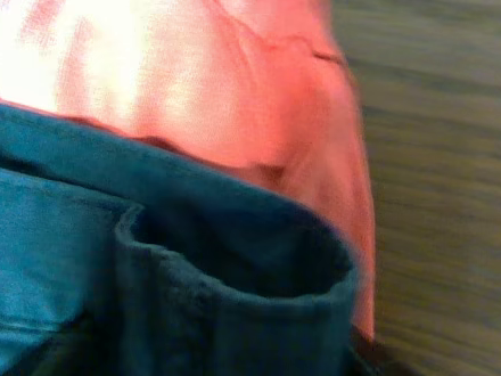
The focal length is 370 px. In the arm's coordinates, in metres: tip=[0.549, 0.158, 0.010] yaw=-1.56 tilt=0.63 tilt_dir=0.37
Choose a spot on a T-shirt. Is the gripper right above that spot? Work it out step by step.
T-shirt: at (206, 74)
Spot straight below the gripper: (202, 332)
Error right in the picture ≈ 0.004 m
Error up in the picture ≈ 0.063 m
Picture right, in the arm's axes = (cos(yaw), sin(yaw)) = (cos(-1.56), sin(-1.56)) = (0.011, -1.000)
Picture up, in the arm's axes = (-sin(yaw), cos(yaw)) = (1.000, 0.011)
Move = error right × picture right + error up × picture up = 0.004 × (0.011, -1.000) + 0.063 × (1.000, 0.011) = (0.063, -0.003) m
Goal = tip + move = (0.549, 0.158) + (0.063, -0.003) = (0.612, 0.155) m
Distance to move = √(0.063² + (-0.003)²) = 0.063 m
Lined up (within 0.02 m)? 0.063 ≥ 0.02, so no
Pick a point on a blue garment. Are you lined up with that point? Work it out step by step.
Blue garment: at (24, 221)
Spot straight below the gripper: (202, 332)
Error right in the picture ≈ -0.045 m
Error up in the picture ≈ 0.027 m
Picture right, in the arm's axes = (cos(yaw), sin(yaw)) = (cos(-1.56), sin(-1.56)) = (0.011, -1.000)
Picture up, in the arm's axes = (-sin(yaw), cos(yaw)) = (1.000, 0.011)
Move = error right × picture right + error up × picture up = -0.045 × (0.011, -1.000) + 0.027 × (1.000, 0.011) = (0.027, 0.045) m
Goal = tip + move = (0.549, 0.158) + (0.027, 0.045) = (0.576, 0.203) m
Distance to move = √(0.027² + 0.045²) = 0.052 m
Lined up (within 0.02 m)? 0.052 ≥ 0.02, so no
